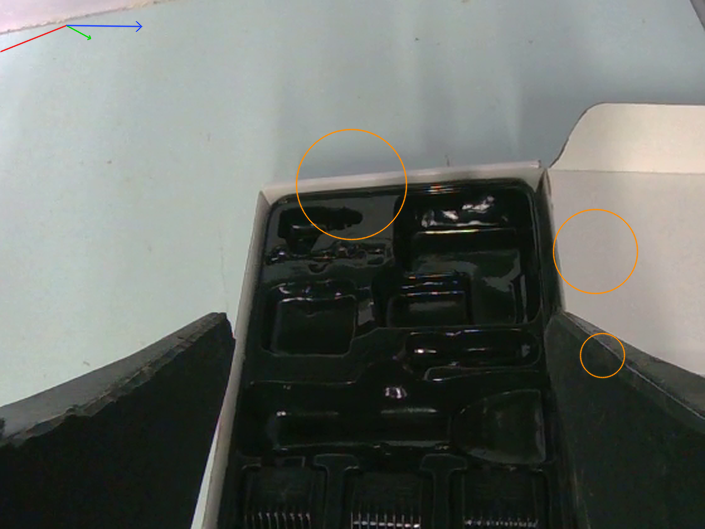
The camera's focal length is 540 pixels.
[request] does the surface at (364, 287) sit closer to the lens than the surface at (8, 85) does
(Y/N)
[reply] Y
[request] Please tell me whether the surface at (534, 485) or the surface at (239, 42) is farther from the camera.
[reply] The surface at (239, 42)
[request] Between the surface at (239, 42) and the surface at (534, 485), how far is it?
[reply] 527 mm
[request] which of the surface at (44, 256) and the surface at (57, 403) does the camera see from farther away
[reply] The surface at (44, 256)
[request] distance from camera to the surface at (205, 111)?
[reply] 557 mm
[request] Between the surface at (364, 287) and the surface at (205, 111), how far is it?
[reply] 303 mm
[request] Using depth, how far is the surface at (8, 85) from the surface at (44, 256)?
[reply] 277 mm
